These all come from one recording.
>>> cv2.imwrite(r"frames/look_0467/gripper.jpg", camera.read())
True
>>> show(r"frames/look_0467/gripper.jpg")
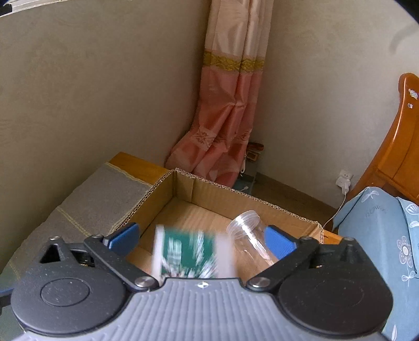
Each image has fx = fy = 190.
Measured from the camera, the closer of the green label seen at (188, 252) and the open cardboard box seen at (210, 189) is the green label.
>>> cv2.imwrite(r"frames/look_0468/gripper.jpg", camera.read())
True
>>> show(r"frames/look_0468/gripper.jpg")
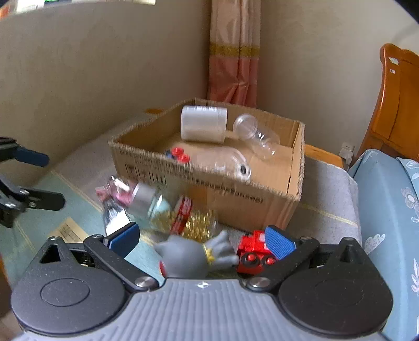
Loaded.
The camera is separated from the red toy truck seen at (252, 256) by 18 centimetres.
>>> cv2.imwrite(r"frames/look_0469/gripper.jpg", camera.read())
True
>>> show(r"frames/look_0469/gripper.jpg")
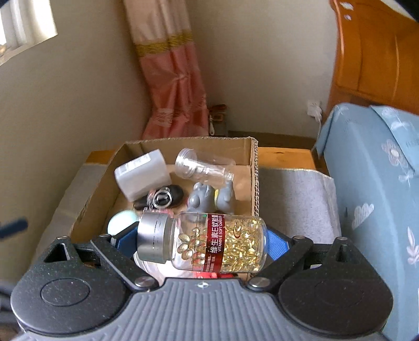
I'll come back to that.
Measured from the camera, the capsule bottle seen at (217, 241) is 11 centimetres away.
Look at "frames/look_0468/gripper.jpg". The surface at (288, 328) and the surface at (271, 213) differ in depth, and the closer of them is the surface at (288, 328).
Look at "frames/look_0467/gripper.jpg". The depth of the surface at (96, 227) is 28 centimetres.
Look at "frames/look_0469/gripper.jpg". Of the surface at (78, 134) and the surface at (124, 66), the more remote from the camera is the surface at (124, 66).
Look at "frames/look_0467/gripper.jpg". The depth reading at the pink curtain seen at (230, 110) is 72 centimetres.
